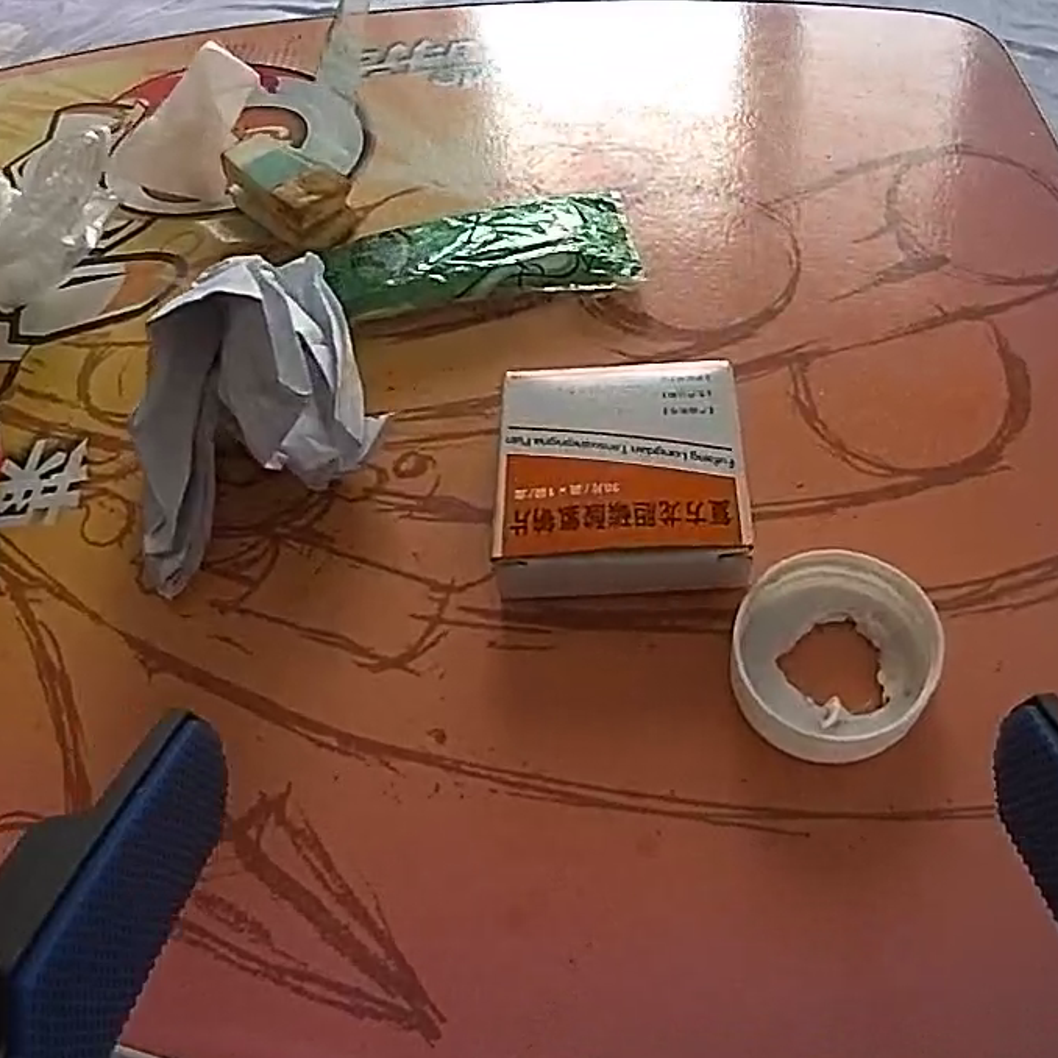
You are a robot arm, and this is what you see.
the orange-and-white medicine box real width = 5 cm
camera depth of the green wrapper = 24 cm
